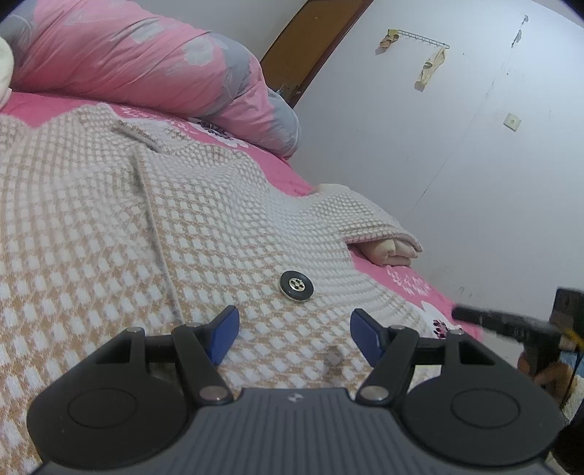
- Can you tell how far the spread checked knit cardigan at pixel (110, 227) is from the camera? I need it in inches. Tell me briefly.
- About 6.0 inches from the camera.
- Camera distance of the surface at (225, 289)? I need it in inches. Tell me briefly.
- 6.7 inches.
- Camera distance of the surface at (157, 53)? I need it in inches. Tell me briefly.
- 16.4 inches or so.
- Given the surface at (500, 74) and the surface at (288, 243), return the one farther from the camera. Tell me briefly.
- Probably the surface at (500, 74).
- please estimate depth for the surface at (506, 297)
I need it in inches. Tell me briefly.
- Somewhere near 39.8 inches.
